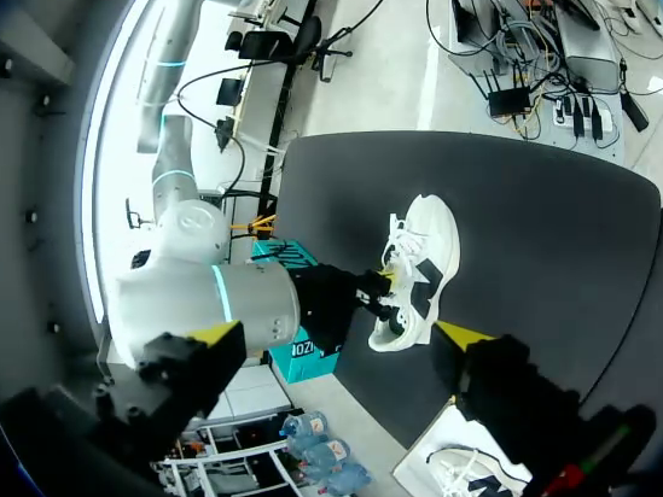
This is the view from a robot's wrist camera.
[request] What is the distance between the camera and pixel 133,158?
Options: 1.40 m | 5.42 m | 2.19 m | 3.45 m
[reply] 2.19 m
[request] Is the table shoe seen at 423,269 or is pixel 365,204 the farther one from the camera?
Options: pixel 365,204 | the table shoe seen at 423,269
[reply] pixel 365,204
[request] How much distance separates the camera from pixel 519,98?
Options: 0.37 m | 0.70 m | 1.30 m | 0.20 m
[reply] 0.70 m
